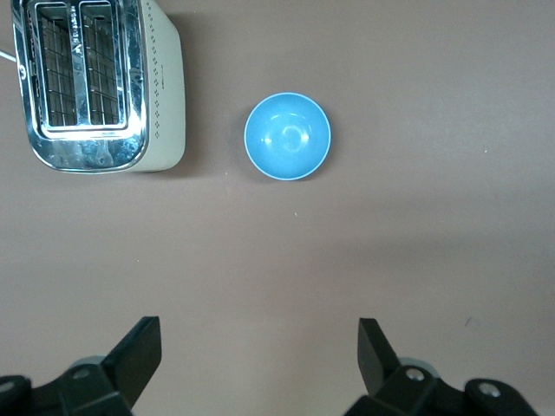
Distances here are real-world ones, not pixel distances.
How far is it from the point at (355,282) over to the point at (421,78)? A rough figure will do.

Close to 37cm.

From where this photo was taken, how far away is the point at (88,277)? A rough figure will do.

Approximately 62cm.

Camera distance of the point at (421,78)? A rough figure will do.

Approximately 56cm.

